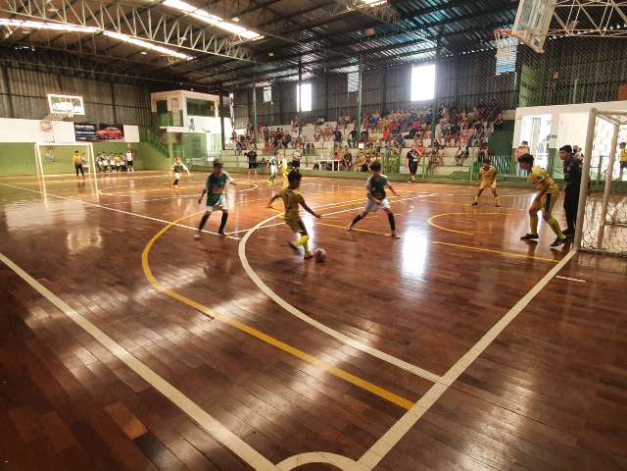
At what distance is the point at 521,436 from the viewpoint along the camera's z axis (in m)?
2.75

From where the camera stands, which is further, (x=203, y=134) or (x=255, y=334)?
(x=203, y=134)

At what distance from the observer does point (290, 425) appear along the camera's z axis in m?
2.85

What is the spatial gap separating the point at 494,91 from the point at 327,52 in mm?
11527

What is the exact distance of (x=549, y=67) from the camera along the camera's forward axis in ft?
76.7

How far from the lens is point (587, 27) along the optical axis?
20.9 m

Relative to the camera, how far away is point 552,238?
332 inches

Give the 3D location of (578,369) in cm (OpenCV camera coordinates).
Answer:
(240, 121, 354)

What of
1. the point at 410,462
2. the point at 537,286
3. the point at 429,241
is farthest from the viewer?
the point at 429,241

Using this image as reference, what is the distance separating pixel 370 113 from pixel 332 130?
3464mm

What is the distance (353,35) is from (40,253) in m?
23.1

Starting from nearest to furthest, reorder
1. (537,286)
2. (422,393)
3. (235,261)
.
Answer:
(422,393)
(537,286)
(235,261)

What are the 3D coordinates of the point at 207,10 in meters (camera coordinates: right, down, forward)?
(-5.30, -11.22, 19.48)

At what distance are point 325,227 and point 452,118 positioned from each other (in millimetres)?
20385

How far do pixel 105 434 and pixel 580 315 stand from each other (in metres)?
5.05

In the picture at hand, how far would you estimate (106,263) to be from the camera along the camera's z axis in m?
6.81

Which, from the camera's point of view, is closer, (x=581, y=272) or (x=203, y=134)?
(x=581, y=272)

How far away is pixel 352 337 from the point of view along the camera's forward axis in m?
4.15

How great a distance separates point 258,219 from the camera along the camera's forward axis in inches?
432

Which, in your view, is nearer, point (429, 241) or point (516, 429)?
point (516, 429)

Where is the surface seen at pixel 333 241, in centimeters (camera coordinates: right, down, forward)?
(43, 14, 829)

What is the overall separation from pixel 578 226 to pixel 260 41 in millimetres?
23648

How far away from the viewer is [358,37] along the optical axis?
2503 centimetres
